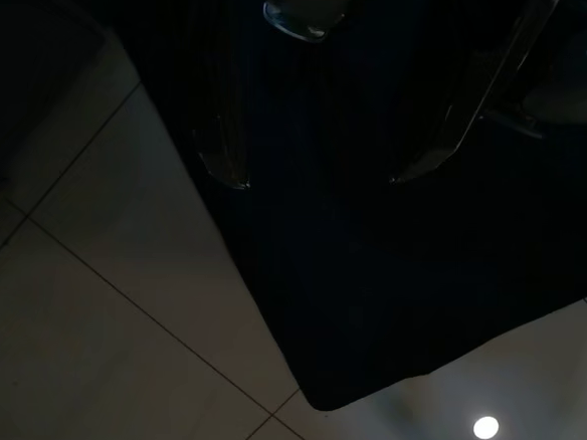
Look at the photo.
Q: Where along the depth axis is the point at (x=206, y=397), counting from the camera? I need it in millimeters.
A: Roughly 836 mm.
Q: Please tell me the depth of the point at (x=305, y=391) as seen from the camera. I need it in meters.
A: About 0.819 m.
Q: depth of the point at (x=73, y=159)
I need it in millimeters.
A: Roughly 773 mm from the viewpoint.
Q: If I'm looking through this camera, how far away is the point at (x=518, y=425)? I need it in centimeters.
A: Roughly 88.0 cm from the viewpoint.
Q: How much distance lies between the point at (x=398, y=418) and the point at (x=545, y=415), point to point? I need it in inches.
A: 13.0 in
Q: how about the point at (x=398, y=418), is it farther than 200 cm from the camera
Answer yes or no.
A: no
